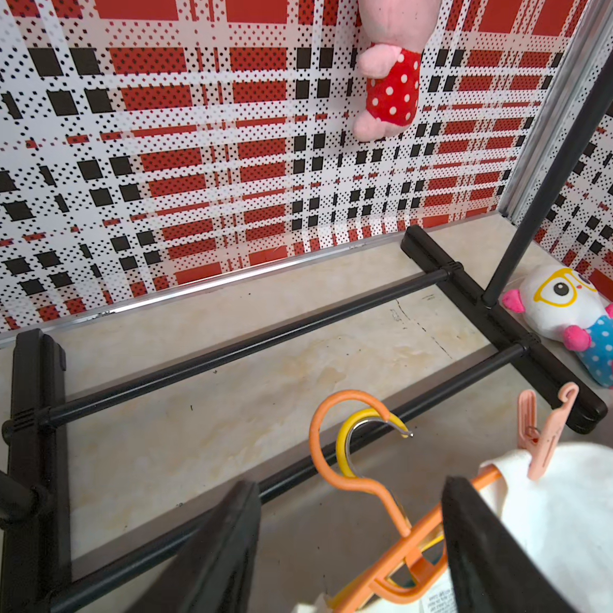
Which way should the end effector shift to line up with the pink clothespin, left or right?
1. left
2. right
2
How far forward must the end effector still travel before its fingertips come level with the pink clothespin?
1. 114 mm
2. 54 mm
1
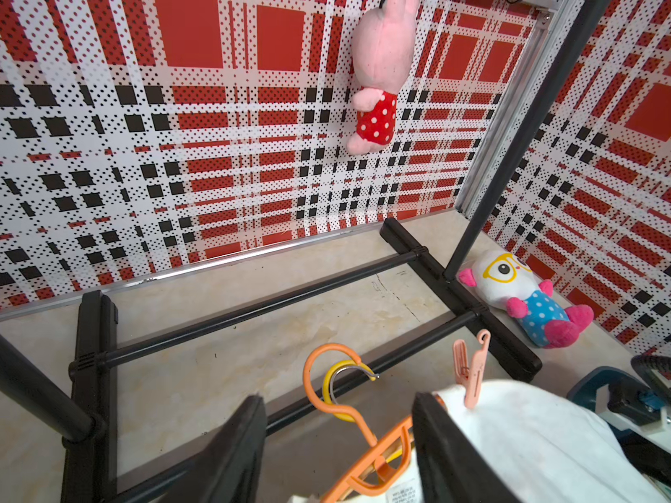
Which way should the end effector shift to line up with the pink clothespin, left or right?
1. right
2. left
1
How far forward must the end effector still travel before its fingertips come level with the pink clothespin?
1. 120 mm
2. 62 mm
1
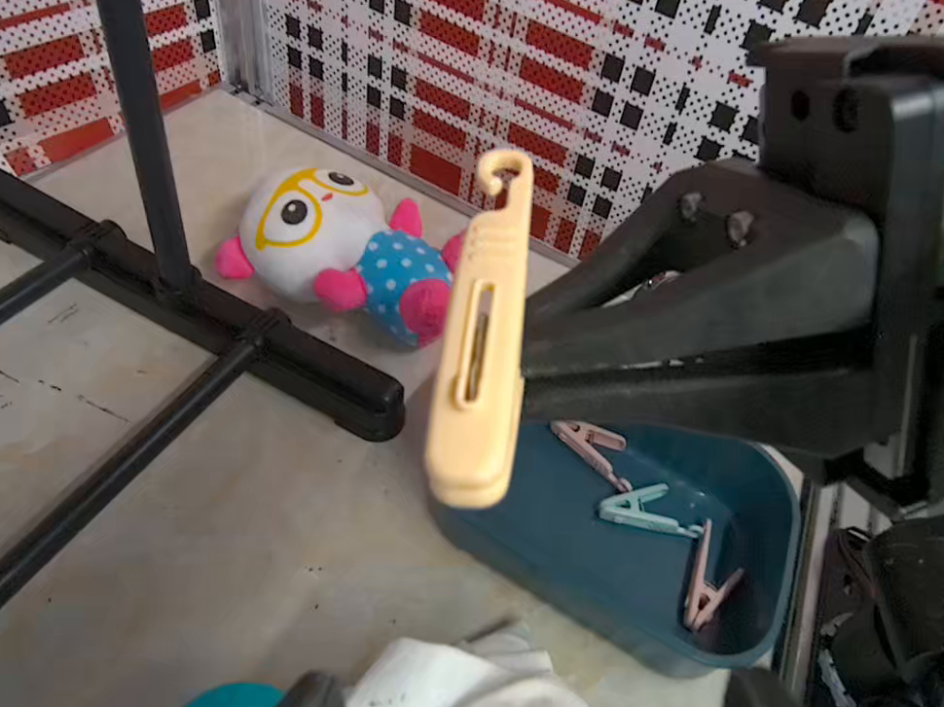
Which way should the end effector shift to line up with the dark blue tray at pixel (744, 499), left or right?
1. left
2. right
2
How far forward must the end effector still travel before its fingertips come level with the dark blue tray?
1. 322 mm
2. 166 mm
1
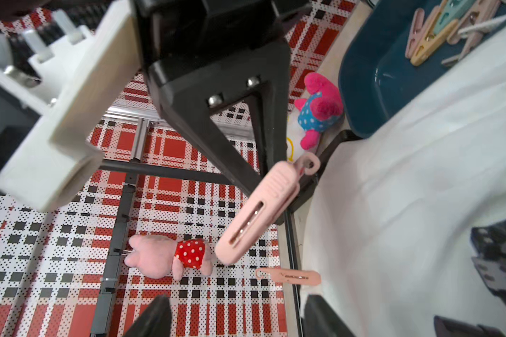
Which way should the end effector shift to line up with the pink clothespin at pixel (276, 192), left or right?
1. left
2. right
2
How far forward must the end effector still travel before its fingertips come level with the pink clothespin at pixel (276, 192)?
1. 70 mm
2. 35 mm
2
